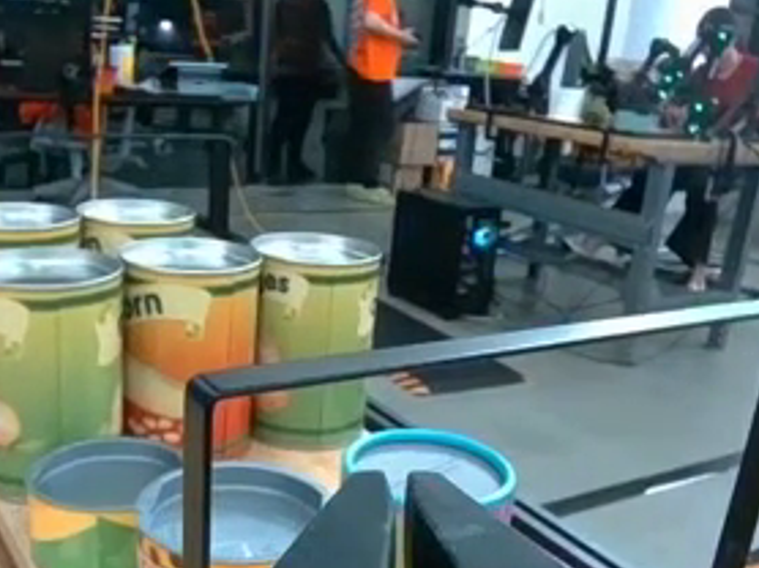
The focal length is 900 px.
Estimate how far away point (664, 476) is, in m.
2.537
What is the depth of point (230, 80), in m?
4.847
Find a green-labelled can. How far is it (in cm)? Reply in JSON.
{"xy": [91, 481], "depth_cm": 34.6}
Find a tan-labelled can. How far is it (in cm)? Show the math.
Location: (121, 219)
Edges: (83, 226), (192, 226)
Apparent span = 192 - 83 = 109 px
Actual span ≈ 5.9 cm
Distance = focal length × actual span / apparent span = 900 × 5.9 / 109 = 48.7 cm
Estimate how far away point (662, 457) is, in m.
2.663
